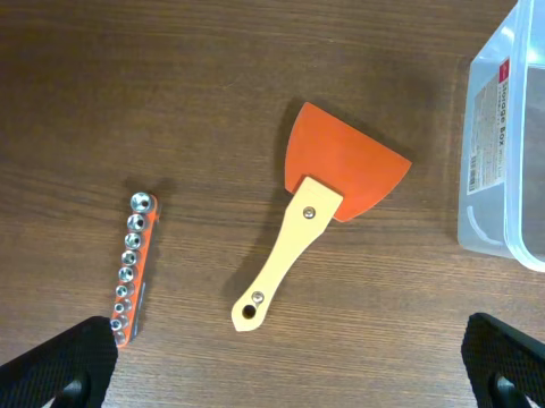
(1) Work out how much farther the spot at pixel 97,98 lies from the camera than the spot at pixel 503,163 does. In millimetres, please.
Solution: Approx. 117 millimeters.
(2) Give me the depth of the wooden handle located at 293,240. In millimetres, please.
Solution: Approx. 282 millimeters.
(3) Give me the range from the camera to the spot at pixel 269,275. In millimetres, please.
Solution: Approx. 281 millimeters.
